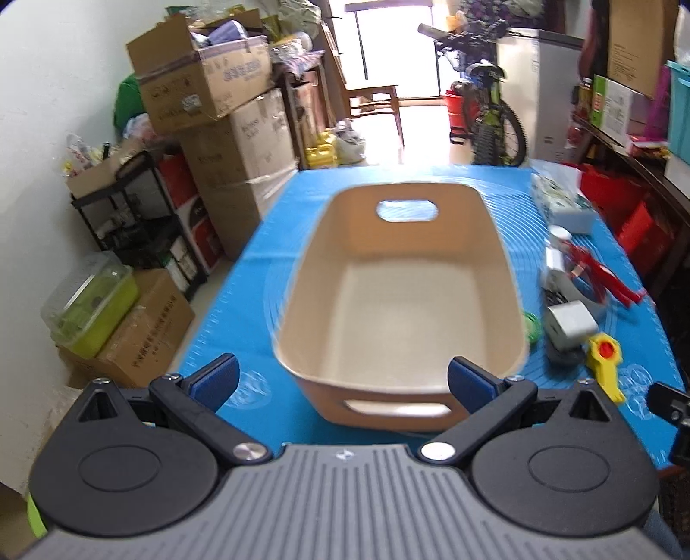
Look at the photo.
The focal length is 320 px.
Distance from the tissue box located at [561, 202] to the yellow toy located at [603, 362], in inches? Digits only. 11.9
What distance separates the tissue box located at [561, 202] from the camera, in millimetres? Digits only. 450
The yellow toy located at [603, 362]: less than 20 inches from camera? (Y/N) Y.
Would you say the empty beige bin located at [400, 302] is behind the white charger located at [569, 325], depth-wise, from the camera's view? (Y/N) Y.
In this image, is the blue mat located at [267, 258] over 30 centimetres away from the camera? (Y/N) Y.
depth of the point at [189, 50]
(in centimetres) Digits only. 65.8
